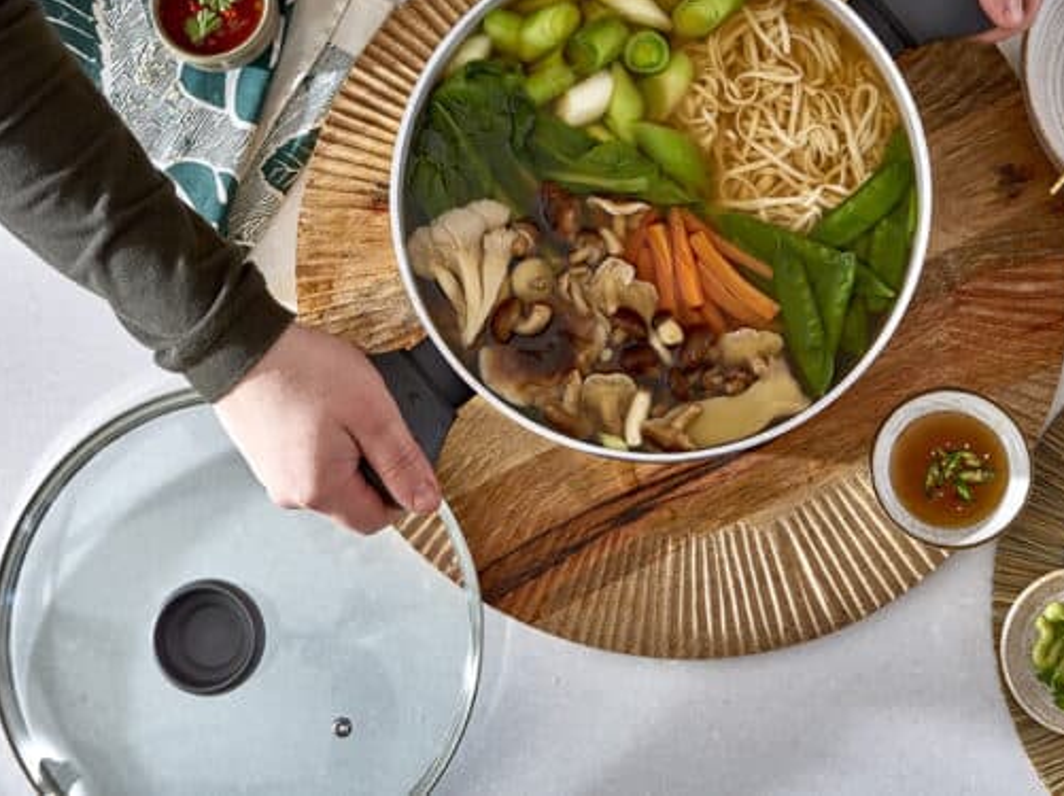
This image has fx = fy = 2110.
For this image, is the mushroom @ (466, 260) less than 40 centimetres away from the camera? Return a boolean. False
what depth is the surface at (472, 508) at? 109.5 centimetres
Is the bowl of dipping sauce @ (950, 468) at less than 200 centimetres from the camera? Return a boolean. True
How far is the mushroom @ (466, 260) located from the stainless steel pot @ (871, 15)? 23.3 centimetres
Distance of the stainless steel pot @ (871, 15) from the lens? 104.1 centimetres
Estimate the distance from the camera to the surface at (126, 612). 109.6 centimetres
